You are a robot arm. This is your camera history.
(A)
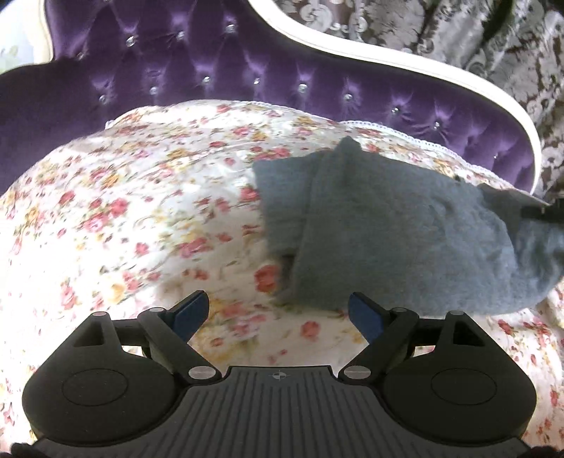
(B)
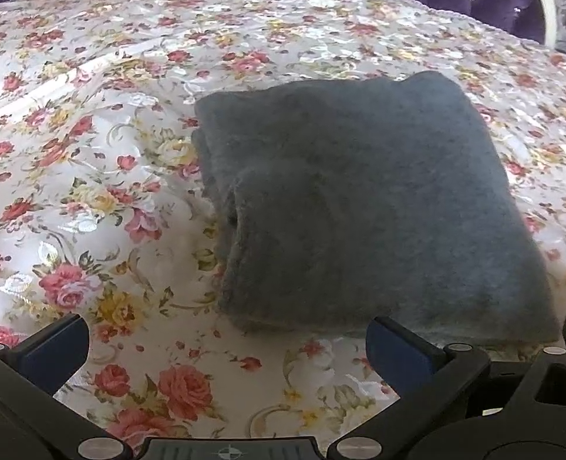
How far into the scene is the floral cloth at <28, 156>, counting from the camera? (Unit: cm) 29.2 cm
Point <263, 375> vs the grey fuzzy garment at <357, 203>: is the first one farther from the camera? No
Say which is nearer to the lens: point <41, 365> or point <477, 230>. Point <41, 365>
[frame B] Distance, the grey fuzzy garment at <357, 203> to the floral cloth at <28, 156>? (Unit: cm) 24.6 cm
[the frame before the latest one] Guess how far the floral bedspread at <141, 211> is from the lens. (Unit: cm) 22.1 cm
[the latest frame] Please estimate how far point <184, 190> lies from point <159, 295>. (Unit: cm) 8.5 cm
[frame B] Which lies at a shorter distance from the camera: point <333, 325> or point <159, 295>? Point <333, 325>
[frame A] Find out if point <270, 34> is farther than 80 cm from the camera No
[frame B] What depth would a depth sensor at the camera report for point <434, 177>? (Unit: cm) 25.2 cm
